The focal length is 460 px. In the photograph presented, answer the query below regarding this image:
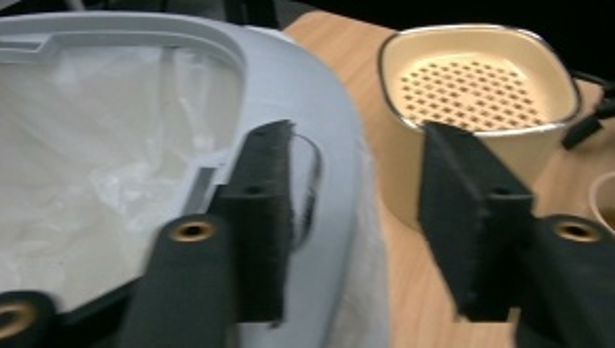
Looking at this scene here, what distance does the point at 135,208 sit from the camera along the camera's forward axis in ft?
0.780

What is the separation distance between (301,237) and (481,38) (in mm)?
349

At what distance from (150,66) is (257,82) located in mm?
74

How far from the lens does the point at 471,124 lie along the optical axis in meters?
0.341

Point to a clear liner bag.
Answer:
[91, 172]

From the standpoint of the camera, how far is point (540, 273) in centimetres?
6.9

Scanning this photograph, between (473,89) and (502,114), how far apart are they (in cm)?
3.7

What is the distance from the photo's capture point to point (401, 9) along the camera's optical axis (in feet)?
3.602

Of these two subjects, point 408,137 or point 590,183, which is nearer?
point 408,137

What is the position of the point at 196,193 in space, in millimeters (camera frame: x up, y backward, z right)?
(-5, -113, -27)

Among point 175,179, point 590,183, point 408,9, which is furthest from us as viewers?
point 408,9

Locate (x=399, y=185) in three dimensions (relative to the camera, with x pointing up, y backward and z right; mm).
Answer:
(-10, -378, 77)

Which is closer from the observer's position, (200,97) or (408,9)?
(200,97)

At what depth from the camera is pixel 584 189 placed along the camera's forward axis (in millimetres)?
422

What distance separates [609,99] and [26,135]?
477 mm

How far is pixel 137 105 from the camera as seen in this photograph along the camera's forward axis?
212 millimetres

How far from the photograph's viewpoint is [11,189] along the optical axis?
0.229 m

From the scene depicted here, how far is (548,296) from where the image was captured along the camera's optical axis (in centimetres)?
6.6
